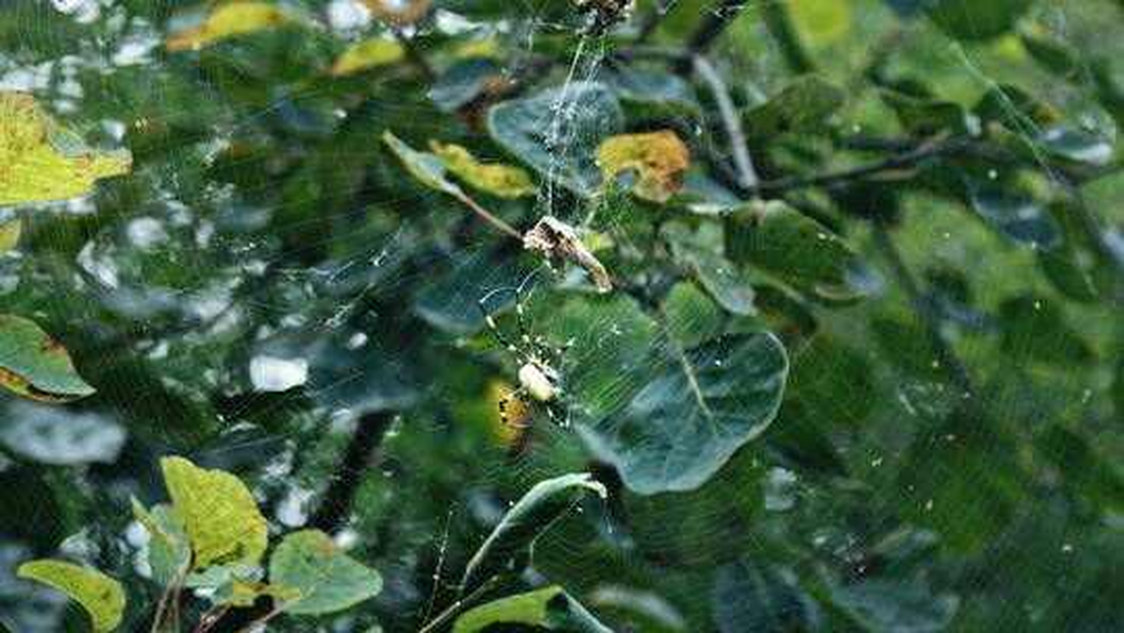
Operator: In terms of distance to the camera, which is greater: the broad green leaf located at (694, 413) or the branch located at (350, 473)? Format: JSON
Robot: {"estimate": "branch"}
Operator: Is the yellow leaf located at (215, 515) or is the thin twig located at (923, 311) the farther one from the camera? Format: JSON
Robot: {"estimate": "thin twig"}
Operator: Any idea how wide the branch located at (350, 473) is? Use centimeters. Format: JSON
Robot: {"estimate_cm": 1.5}
